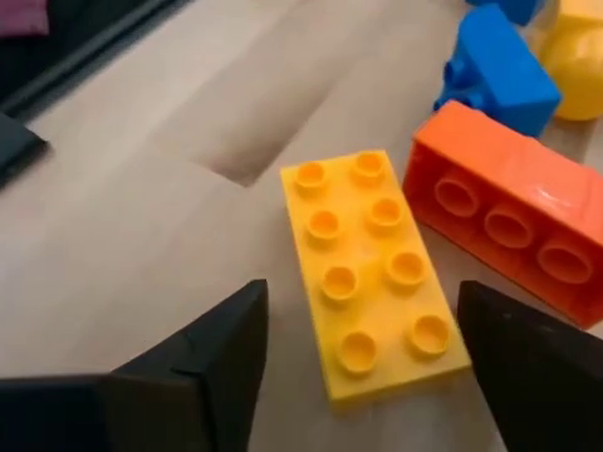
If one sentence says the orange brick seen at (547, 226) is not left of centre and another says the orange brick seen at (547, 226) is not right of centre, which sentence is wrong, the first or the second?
The second.

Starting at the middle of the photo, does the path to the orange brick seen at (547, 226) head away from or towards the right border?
Towards.

